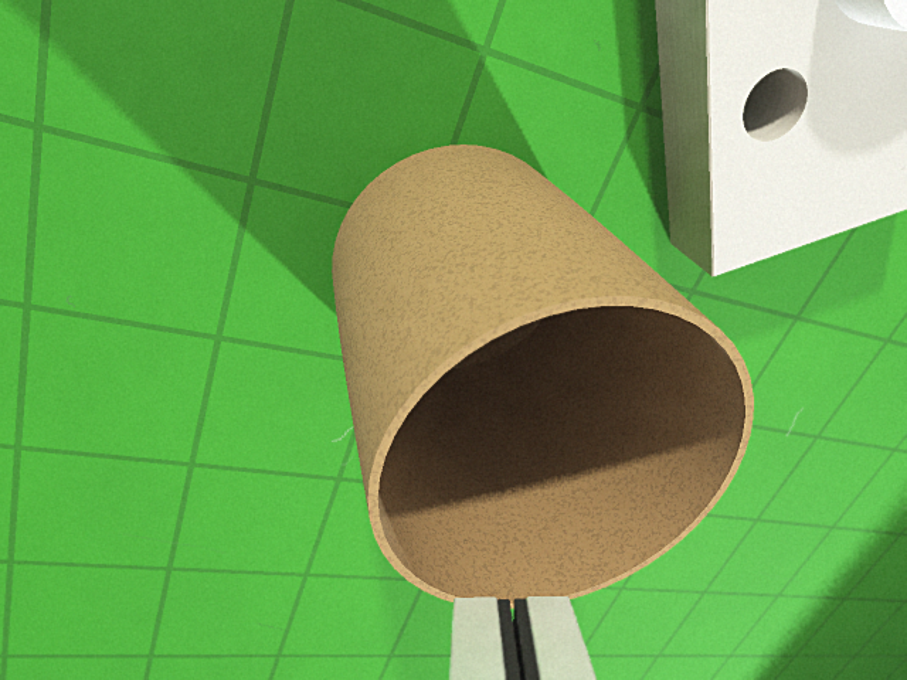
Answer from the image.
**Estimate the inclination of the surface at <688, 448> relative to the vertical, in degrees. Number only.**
0

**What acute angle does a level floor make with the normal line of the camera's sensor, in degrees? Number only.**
56

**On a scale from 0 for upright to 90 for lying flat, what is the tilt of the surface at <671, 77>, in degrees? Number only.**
0

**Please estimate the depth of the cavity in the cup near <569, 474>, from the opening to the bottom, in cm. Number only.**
9.4

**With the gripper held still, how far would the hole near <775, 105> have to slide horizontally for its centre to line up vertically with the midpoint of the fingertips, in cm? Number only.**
11.9

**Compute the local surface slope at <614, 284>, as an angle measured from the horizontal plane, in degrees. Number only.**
90

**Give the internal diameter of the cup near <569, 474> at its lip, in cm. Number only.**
7.6

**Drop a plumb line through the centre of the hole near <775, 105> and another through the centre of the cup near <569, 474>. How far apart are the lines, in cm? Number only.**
9.7

